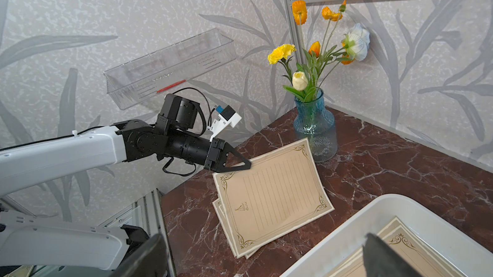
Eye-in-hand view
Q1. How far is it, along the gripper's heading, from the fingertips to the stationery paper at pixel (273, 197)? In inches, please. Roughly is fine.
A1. 13 in

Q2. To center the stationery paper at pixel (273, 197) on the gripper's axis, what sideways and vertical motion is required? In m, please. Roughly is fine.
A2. right: 0.02 m, then down: 0.30 m

